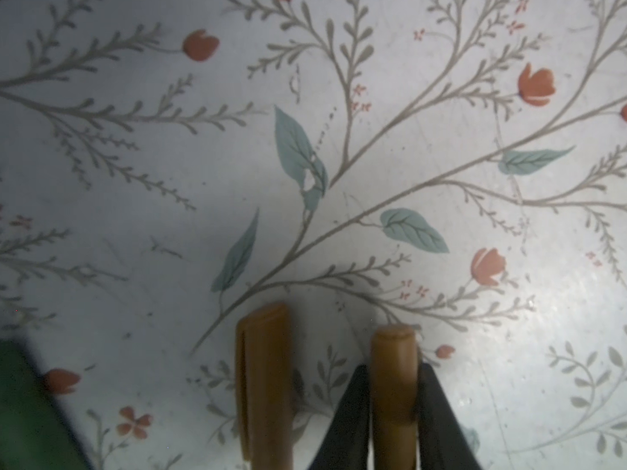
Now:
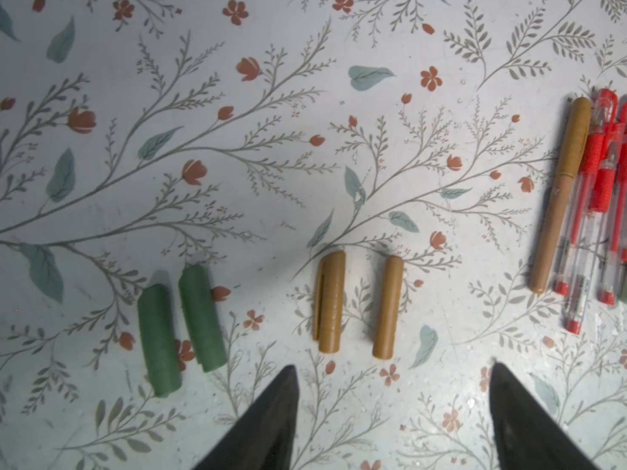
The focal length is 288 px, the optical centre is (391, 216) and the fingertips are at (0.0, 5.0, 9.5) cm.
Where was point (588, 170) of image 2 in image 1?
out of view
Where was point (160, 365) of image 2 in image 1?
out of view
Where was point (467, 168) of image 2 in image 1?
[565, 100]
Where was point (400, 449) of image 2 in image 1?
out of view
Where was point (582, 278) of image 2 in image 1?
out of view
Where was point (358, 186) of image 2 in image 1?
[310, 156]
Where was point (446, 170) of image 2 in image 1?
[515, 104]
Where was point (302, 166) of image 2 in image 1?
[175, 114]
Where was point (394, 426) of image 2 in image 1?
out of view
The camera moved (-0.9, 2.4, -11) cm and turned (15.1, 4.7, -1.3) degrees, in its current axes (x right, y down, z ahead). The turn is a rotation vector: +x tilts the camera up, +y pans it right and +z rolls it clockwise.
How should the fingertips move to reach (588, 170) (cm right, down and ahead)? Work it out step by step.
Same point in image 1: out of view, so can't triangulate
Depth by eye ≈ 20.5 cm
Right of the camera ≈ 14.1 cm
Down from the camera ≈ -3.1 cm
From the fingertips = (right, down, depth) - fingertips = (14.1, -3.1, 20.5) - (0.0, 5.0, 9.5) = (14.1, -8.1, 11.0) cm
Between the fingers? no
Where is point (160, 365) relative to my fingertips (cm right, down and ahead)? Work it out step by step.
Same point in image 1: out of view, so can't triangulate
Depth by eye ≈ 16.1 cm
Right of the camera ≈ -13.0 cm
Down from the camera ≈ 7.8 cm
From the fingertips = (right, down, depth) - fingertips = (-13.0, 7.8, 16.1) - (0.0, 5.0, 9.5) = (-13.0, 2.8, 6.6) cm
Between the fingers? no
